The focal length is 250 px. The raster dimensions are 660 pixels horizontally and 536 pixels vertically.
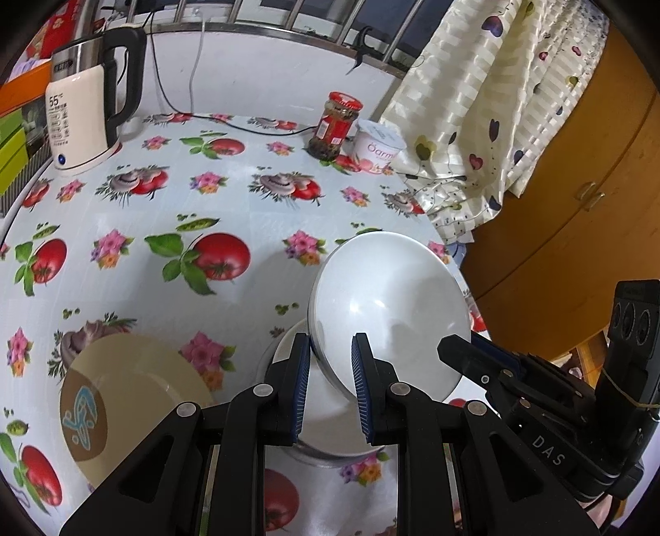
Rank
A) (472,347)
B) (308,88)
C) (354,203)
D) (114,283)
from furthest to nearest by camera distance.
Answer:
(308,88) → (354,203) → (114,283) → (472,347)

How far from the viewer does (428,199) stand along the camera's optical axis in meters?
0.636

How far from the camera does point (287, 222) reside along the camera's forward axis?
0.333 m

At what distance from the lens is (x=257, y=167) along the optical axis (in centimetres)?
38.0

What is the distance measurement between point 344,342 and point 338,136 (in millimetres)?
404

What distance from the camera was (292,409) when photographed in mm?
73

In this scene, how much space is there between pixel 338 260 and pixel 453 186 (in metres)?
0.659

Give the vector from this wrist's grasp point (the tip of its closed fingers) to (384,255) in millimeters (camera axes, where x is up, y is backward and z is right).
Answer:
(49, -35, 37)

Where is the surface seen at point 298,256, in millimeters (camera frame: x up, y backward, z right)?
(25, -307, -37)

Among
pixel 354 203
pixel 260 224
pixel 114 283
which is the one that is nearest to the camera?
pixel 114 283

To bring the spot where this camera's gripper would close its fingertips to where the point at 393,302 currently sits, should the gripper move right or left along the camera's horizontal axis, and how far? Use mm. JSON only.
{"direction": "right", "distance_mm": 47}

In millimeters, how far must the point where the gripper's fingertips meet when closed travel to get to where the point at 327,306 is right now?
25

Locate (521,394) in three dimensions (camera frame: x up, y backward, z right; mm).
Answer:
(-58, -88, 95)

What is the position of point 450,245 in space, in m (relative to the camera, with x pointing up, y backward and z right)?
(0.107, -0.793, 0.417)

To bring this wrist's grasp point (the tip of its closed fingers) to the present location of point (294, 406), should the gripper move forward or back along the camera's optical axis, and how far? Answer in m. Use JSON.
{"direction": "back", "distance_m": 0.056}

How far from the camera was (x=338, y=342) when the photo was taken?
15.2 cm

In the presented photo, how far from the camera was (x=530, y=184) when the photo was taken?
2.369 feet

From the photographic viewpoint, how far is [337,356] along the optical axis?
0.145m

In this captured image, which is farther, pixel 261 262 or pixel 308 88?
pixel 308 88

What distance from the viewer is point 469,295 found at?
38.1cm

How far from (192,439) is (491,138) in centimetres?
77.2

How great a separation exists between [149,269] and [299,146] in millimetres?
384

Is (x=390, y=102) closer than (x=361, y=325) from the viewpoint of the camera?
No

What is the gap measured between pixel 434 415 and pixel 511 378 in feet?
0.246

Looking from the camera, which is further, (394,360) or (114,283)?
(114,283)

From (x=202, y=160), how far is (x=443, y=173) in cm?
59.9

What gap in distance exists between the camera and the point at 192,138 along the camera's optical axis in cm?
37.2
